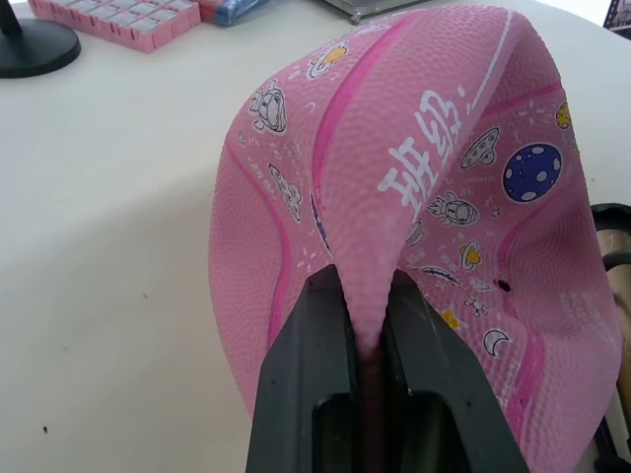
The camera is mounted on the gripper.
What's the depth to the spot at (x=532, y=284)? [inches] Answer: 5.9 inches
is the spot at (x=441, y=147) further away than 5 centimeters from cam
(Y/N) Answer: Y
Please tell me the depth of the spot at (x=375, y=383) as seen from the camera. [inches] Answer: 2.7 inches
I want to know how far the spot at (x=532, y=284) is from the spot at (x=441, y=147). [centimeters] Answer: 9.8 centimeters
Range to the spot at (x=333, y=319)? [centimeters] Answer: 6.6 centimeters
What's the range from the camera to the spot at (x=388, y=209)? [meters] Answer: 0.071 meters
